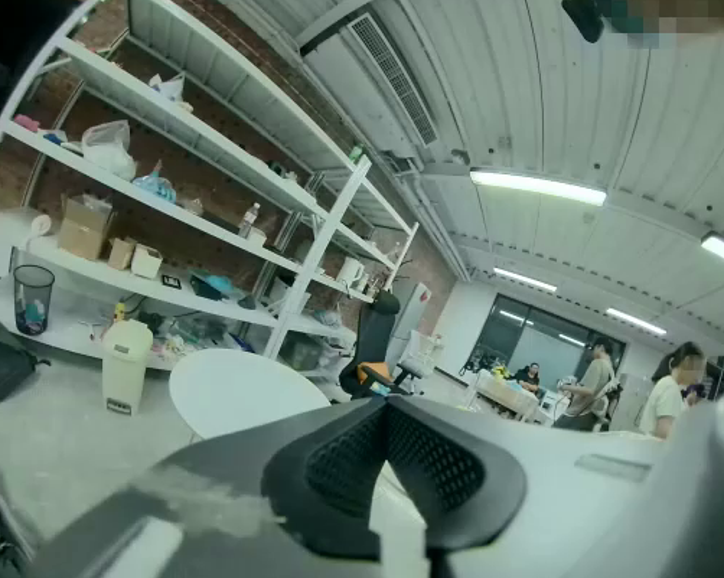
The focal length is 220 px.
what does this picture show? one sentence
It's a gripper-mounted camera's view of a cluttered indoor workspace with tall white shelves on the left and several people in the background on the right.
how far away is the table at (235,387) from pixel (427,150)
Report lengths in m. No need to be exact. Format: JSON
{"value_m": 2.8}
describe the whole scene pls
A tilted wide-angle view of a workshop-like room, with white metal shelving on the left holding bags, boxes, a bottle and other clutter. A round white table, a cream bin and some office chairs stand near the shelves, and a few people are at the right by a table and large dark windows. The gripper's dark jaws fill the bottom centre, and strip lights run along the white ribbed ceiling.
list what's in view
White shelves, plastic bags, cardboard boxes, a bottle, a mesh bin, a cream bin, a round white table, office chairs, people, windows, ceiling lights and the gripper's dark jaws.
